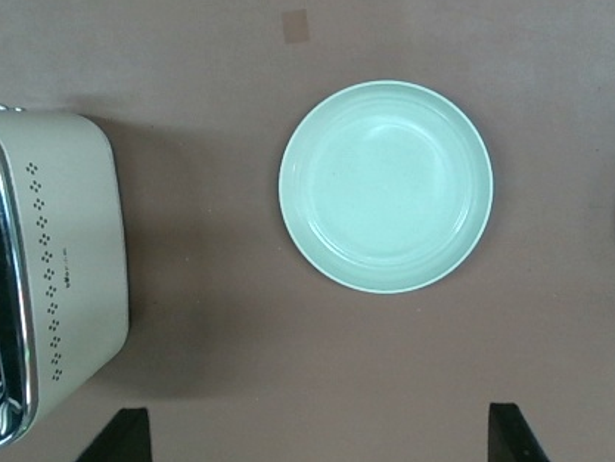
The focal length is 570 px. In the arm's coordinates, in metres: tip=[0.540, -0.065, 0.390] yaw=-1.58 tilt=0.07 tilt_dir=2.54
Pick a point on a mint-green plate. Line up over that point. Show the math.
Mint-green plate: pixel (387, 188)
Where the gripper would land: (363, 208)
Offset right in the image: about 0.023 m
Offset up in the image: about 0.019 m
Image right, in the arm's axes = (cos(yaw), sin(yaw)) = (cos(-1.58), sin(-1.58)) = (-0.009, -1.000)
Image up, in the arm's axes = (-sin(yaw), cos(yaw)) = (1.000, -0.009)
Move = offset right * image right + offset up * image up = 0.023 * (-0.009, -1.000) + 0.019 * (1.000, -0.009) = (0.019, -0.023) m
Goal = tip + move = (0.540, -0.065) + (0.019, -0.023) = (0.559, -0.088) m
Length of the move = sqrt(0.019^2 + (-0.023)^2) = 0.030 m
Lined up already (within 0.02 m)? 0.030 >= 0.02, so no
